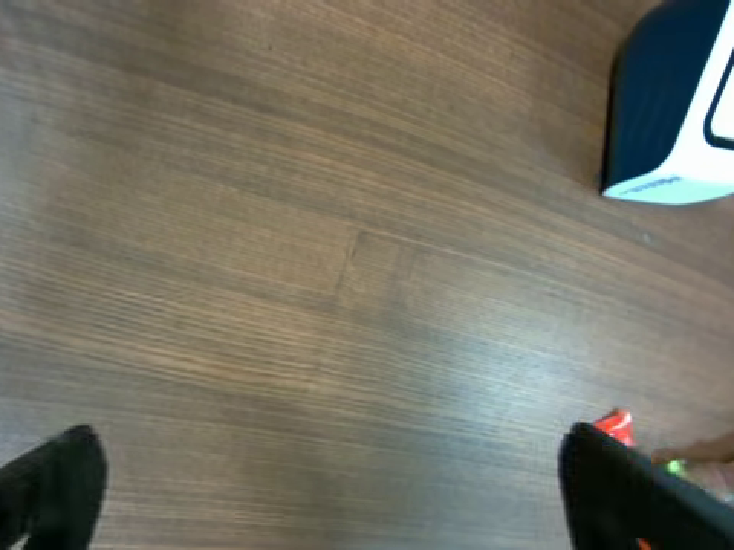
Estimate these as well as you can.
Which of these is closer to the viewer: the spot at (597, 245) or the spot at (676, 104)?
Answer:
the spot at (676, 104)
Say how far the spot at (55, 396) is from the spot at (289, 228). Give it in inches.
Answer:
5.5 inches
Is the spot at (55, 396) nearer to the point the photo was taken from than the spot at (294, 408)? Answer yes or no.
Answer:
yes
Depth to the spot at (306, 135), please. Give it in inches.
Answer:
10.4 inches
